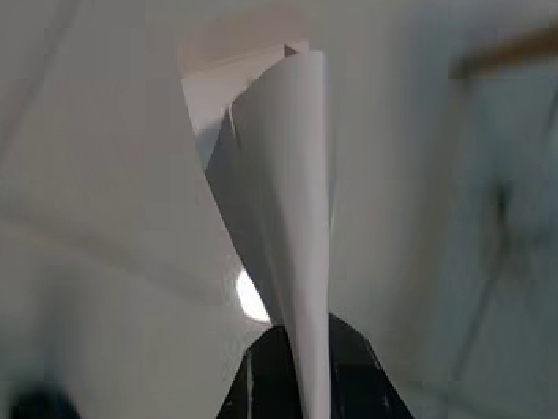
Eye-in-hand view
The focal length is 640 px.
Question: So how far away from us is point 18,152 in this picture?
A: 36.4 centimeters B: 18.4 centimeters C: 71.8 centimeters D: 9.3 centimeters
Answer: C

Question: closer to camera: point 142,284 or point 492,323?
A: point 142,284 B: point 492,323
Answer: A

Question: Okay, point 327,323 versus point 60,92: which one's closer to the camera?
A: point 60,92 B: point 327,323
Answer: B

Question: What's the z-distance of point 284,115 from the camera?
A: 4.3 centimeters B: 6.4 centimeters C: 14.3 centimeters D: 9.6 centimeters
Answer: D

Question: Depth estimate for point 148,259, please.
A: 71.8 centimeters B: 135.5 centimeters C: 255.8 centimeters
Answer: A

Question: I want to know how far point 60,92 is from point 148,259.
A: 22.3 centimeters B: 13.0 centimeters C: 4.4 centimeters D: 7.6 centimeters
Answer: A

